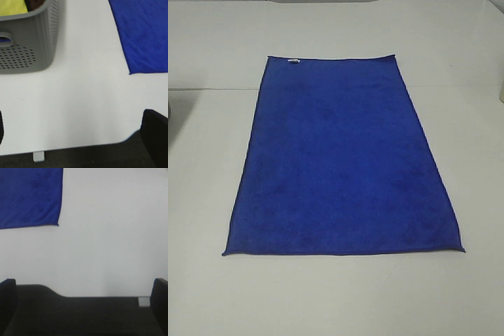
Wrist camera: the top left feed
TCP lateral offset to the yellow cloth at (3, 7) (centimeters):
left 15.5
TCP lateral offset to the basket at (14, 52) (centimeters):
left 11.2
the yellow cloth at (3, 7) height off gripper centerline, wrist view (centimeters):
up 7.8
